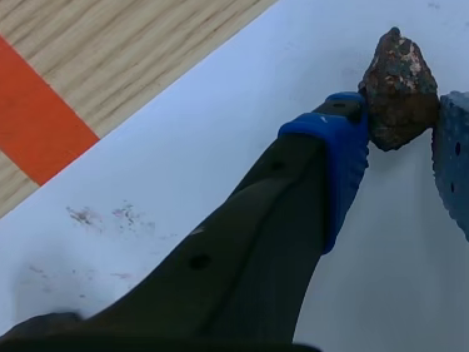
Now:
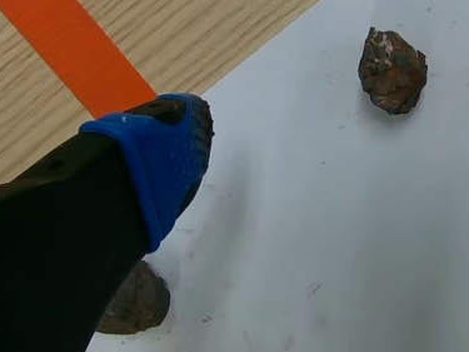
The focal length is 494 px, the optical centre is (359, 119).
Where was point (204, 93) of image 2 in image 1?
[138, 111]
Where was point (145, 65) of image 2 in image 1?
[56, 75]
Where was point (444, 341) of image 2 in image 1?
out of view
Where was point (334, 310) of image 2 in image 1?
out of view
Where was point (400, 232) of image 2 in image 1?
[387, 275]
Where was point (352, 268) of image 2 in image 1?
[328, 315]
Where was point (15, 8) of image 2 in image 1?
out of view
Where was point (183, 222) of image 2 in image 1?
[119, 266]
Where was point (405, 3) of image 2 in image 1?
out of view
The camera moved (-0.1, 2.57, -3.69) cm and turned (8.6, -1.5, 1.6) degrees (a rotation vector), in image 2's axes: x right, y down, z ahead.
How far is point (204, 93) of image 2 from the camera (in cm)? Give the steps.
In image 1: (138, 111)
Lens distortion: small
Corrected for the turn = (138, 111) rotated by (-8.6, 1.5, -1.6) degrees = (152, 191)
Parallax in y = 191 - 93 = 98 px
Pixels from centre = 191 - 119 = 72 px
Depth = (focal length * move down - pixels from centre * move ahead) / parallax = (494 * 2.57 - 72 * (-3.69)) / 98 = (1269.58 - (-265.68)) / 98 = 1535.26 / 98 = 15.7 cm
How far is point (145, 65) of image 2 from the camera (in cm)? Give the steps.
In image 1: (56, 75)
Lens distortion: small
Corrected for the turn = (56, 75) rotated by (-8.6, 1.5, -1.6) degrees = (74, 158)
Parallax in y = 158 - 65 = 93 px
Pixels from centre = 158 - 119 = 39 px
Depth = (focal length * move down - pixels from centre * move ahead) / parallax = (494 * 2.57 - 39 * (-3.69)) / 93 = (1269.58 - (-143.91)) / 93 = 1413.49 / 93 = 15.2 cm
